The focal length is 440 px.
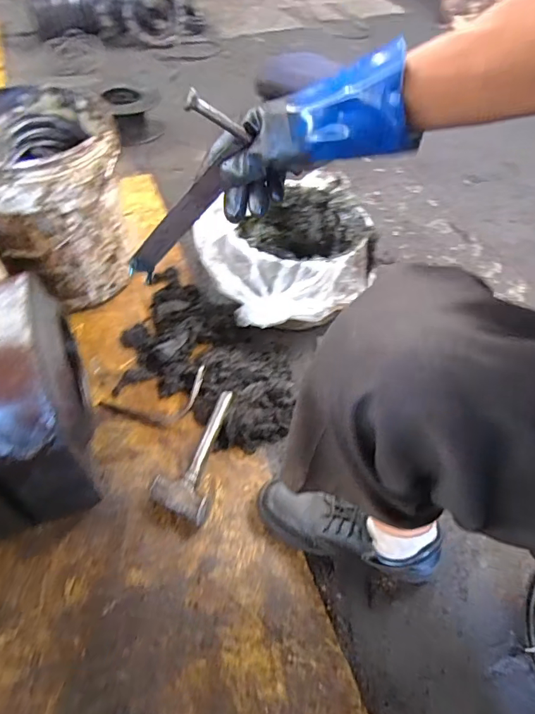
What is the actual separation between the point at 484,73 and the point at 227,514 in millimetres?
642

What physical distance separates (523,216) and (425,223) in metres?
0.298

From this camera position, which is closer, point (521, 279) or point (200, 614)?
point (200, 614)

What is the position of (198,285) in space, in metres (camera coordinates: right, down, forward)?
(-0.158, -0.165, 1.004)

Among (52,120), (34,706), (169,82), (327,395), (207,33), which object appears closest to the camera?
(327,395)

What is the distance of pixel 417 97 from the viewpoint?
0.381m

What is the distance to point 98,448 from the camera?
2.477 feet

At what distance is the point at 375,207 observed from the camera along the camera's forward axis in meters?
1.287

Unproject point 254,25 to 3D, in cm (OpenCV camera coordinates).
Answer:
(-6.8, -170.1, 222.9)

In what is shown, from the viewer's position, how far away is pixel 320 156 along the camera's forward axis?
42.8cm

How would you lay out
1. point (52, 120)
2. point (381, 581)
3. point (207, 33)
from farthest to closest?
point (207, 33), point (52, 120), point (381, 581)

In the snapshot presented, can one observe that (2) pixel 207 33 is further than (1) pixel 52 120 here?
Yes

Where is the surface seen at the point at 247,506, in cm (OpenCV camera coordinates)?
(-3.3, 24.0, 72.0)

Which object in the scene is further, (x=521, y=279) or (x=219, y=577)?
(x=521, y=279)

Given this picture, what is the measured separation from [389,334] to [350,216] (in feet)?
2.441

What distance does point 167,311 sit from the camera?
3.064ft

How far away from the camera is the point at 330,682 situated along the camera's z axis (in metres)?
0.587

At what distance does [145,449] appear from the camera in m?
0.767

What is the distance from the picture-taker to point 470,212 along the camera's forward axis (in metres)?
1.290

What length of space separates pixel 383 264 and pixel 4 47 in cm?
208.7

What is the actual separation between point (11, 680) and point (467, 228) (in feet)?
4.479

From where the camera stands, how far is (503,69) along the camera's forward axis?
34.2 centimetres

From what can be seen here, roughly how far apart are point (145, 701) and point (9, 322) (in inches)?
19.83
